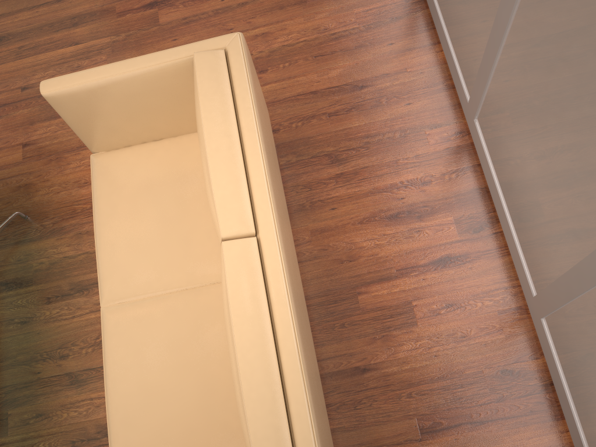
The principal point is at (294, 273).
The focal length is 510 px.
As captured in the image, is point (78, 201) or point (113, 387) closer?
point (113, 387)

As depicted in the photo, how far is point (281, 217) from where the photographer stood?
6.42 feet

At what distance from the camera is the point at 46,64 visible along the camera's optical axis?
10.4 feet

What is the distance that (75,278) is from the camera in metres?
2.72

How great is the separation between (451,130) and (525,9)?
908mm

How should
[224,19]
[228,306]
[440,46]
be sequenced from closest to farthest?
[228,306], [440,46], [224,19]

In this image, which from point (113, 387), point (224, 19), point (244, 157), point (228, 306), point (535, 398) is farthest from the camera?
point (224, 19)

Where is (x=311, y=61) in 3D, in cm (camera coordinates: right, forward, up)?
(10, 291, 120)

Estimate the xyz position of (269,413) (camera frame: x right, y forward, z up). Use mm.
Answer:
(-77, 1577, -430)

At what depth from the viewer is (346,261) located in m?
2.55

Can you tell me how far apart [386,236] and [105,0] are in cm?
236

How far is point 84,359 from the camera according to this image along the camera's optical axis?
8.47 feet

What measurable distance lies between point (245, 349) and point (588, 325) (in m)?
1.22

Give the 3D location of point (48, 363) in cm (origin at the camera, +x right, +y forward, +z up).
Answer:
(-125, 260, -46)

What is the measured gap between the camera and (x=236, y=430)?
6.54 ft

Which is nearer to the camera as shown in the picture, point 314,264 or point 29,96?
point 314,264

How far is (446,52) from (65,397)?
2649 millimetres

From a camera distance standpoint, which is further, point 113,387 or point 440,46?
point 440,46

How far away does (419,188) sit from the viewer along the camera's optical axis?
2.60 metres

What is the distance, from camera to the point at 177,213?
7.47 ft

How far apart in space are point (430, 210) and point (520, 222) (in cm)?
45

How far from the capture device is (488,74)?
2.22 metres

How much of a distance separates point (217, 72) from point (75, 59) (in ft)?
5.44
